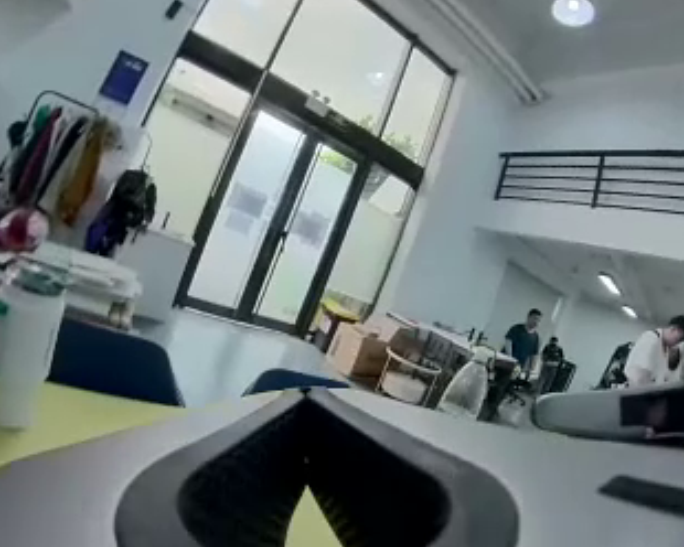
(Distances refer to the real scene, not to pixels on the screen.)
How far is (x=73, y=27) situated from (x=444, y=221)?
185.93 inches

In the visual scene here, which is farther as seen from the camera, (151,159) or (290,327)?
(290,327)

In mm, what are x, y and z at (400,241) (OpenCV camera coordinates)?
(783, -419, 4436)

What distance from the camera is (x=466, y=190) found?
456.9 cm

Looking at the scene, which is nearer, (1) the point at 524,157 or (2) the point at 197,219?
(2) the point at 197,219

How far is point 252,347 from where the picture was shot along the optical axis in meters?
3.10

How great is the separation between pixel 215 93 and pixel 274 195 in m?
1.26

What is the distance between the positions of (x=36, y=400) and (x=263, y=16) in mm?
3965

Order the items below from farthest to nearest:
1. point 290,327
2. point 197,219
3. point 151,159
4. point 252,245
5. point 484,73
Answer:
point 484,73, point 290,327, point 252,245, point 197,219, point 151,159

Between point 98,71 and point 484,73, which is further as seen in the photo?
point 484,73

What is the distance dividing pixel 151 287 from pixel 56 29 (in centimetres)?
249.5

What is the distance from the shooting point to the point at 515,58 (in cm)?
417.7

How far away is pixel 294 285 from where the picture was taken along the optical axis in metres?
3.88

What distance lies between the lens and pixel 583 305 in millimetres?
5607

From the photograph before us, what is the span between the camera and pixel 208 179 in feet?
10.09

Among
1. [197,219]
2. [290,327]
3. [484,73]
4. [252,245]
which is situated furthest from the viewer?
[484,73]

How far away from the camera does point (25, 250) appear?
1461 millimetres

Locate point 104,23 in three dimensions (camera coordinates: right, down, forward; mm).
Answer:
(-2054, -2184, 1985)

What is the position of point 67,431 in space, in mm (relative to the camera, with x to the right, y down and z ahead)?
(-412, 261, 398)

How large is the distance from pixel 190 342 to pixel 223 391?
27.30 inches

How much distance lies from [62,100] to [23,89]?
465 mm

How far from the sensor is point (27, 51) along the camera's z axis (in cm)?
169.3

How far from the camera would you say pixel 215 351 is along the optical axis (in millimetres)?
2635
